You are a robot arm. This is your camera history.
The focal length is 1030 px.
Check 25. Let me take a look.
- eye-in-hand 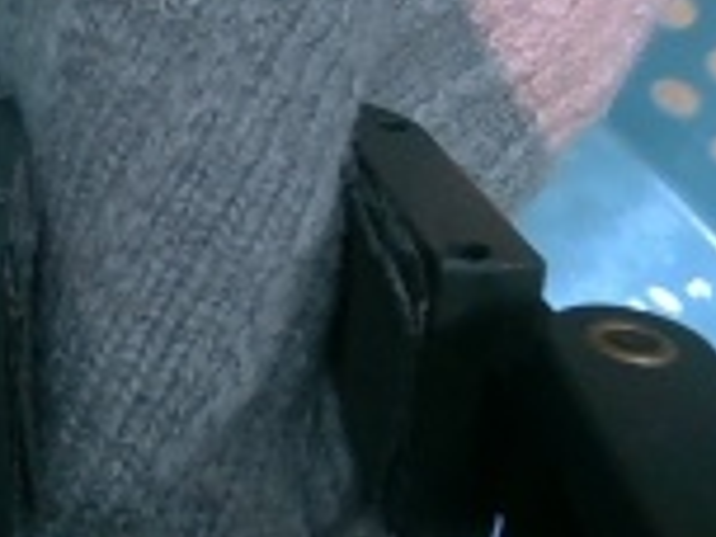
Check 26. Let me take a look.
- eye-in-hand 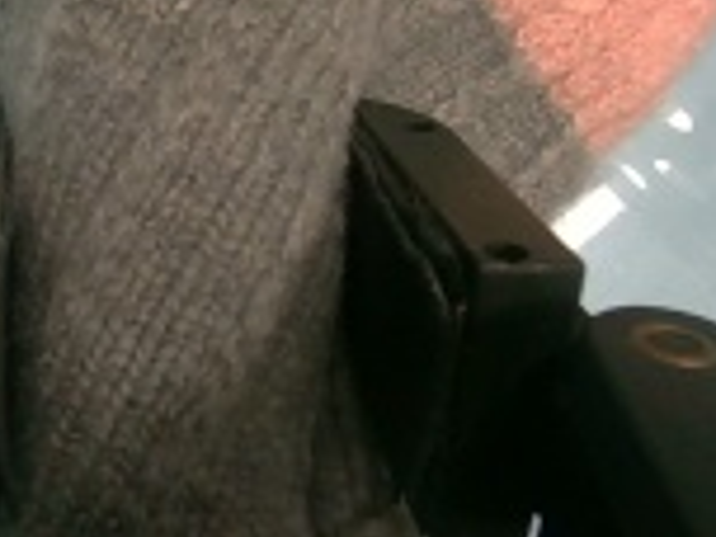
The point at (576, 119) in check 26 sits 11.1 cm from the camera.
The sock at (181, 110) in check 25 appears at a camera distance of 8.8 cm.
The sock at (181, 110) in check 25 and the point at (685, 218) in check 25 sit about 16.3 cm from each other.
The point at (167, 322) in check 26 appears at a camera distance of 8.3 cm.
